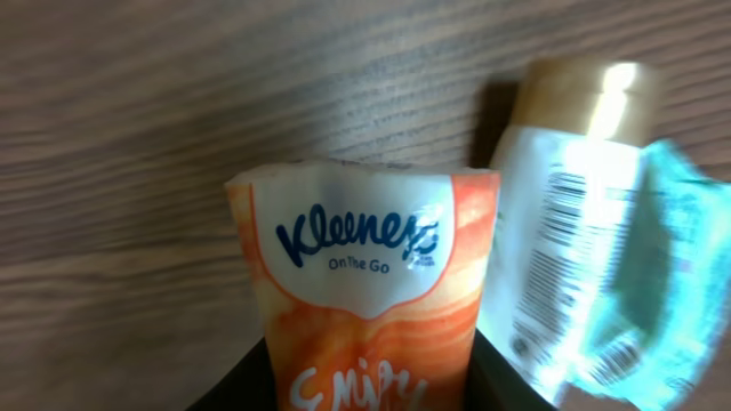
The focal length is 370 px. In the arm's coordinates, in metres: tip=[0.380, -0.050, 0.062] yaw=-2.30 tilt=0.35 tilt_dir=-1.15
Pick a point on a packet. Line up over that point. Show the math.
Packet: at (367, 238)
Going straight down, the gripper lands at: (342, 260)
Error right in the image ~ -0.004 m
Error up in the image ~ 0.033 m
Image right, in the arm's axes = (cos(yaw), sin(yaw)) = (cos(-2.30), sin(-2.30)) = (-0.666, -0.746)
Image up, in the arm's axes = (-sin(yaw), cos(yaw)) = (0.746, -0.666)
Move = error right * image right + error up * image up = -0.004 * (-0.666, -0.746) + 0.033 * (0.746, -0.666) = (0.027, -0.019) m
New position = tip + move = (0.380, -0.050) + (0.027, -0.019) = (0.407, -0.069) m
Distance to move = sqrt(0.027**2 + (-0.019)**2) = 0.033 m
Lined up before the move (within 0.02 m)? 0.033 >= 0.02, so no
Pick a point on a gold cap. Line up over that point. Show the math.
Gold cap: at (587, 96)
Going straight down, the gripper lands at: (342, 260)
Error right in the image ~ 0.079 m
Error up in the image ~ 0.066 m
Image right, in the arm's axes = (cos(yaw), sin(yaw)) = (cos(-2.30), sin(-2.30)) = (-0.666, -0.746)
Image up, in the arm's axes = (-sin(yaw), cos(yaw)) = (0.746, -0.666)
Move = error right * image right + error up * image up = 0.079 * (-0.666, -0.746) + 0.066 * (0.746, -0.666) = (-0.003, -0.103) m
New position = tip + move = (0.380, -0.050) + (-0.003, -0.103) = (0.377, -0.153) m
Distance to move = sqrt((-0.003)**2 + (-0.103)**2) = 0.103 m
Lined up before the move (within 0.02 m)? 0.103 >= 0.02, so no
